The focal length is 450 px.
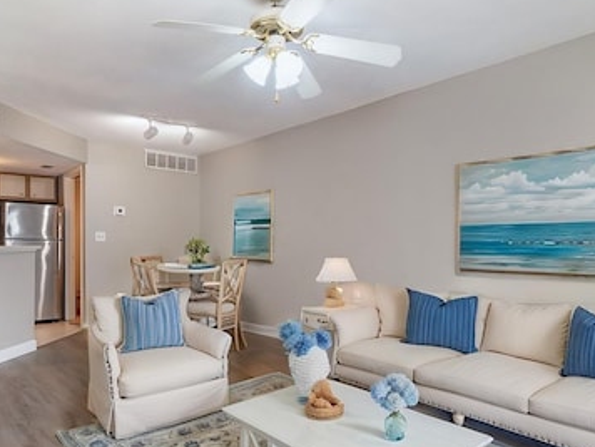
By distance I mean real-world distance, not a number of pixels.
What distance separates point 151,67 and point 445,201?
8.45 feet

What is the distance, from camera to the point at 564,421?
2262mm

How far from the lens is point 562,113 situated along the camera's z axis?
3.16m

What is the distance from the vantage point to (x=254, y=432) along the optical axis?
6.79 ft

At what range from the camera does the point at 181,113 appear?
4.60 m

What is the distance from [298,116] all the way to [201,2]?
93.9 inches

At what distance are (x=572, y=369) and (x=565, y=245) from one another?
90 centimetres

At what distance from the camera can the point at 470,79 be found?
3.64 meters

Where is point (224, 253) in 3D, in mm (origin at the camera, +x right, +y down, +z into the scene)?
(-1035, 443, 6241)

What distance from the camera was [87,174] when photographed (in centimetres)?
574

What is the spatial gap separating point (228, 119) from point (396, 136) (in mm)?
1842

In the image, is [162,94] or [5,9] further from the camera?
[162,94]

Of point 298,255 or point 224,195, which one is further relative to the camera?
point 224,195

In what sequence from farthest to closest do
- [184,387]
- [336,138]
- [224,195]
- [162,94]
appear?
[224,195] > [336,138] > [162,94] > [184,387]

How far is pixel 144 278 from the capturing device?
510cm

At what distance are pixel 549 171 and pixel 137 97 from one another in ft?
11.3

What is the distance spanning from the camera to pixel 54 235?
647 centimetres

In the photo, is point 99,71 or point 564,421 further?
point 99,71

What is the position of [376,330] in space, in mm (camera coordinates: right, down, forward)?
(655, 901, 3666)

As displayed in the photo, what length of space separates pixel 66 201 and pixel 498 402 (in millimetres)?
6506

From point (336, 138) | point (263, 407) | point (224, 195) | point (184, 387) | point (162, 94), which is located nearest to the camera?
point (263, 407)

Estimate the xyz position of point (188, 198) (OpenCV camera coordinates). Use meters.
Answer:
(-1.65, -0.35, 6.68)

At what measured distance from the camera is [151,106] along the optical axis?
4.36m
